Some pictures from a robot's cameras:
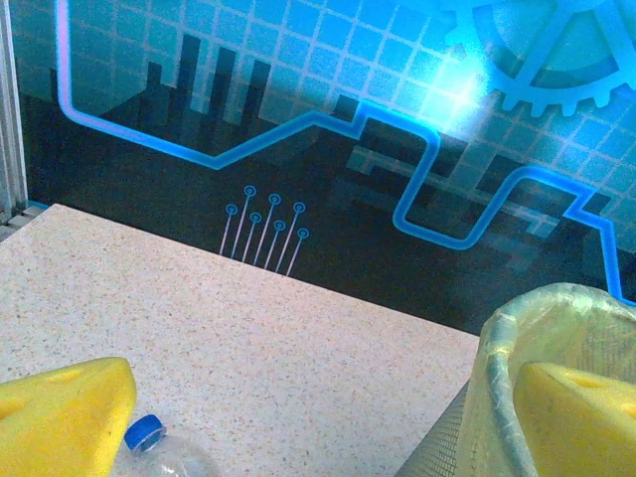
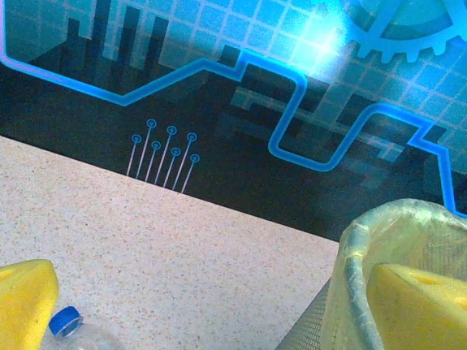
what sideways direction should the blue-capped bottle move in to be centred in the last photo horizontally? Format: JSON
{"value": "right"}

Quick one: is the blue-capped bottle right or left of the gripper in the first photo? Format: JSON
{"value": "left"}

